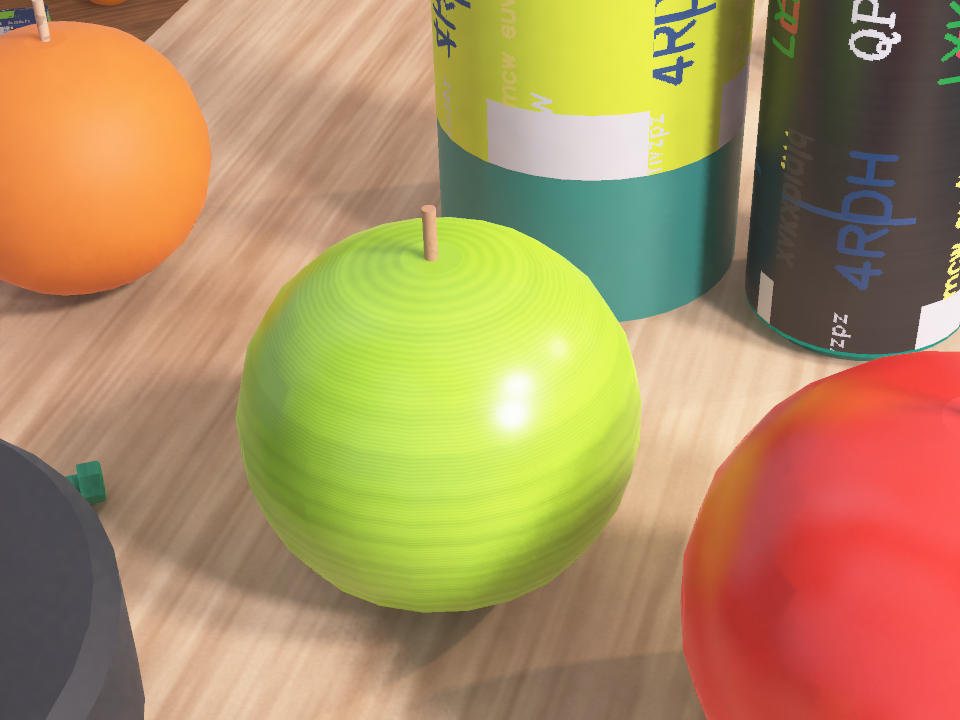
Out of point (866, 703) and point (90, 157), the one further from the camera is point (90, 157).
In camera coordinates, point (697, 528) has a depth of 25.8 cm.
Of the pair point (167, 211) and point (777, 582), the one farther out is point (167, 211).
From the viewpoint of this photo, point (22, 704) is 25.3 cm away.
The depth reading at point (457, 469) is 27.2 cm.
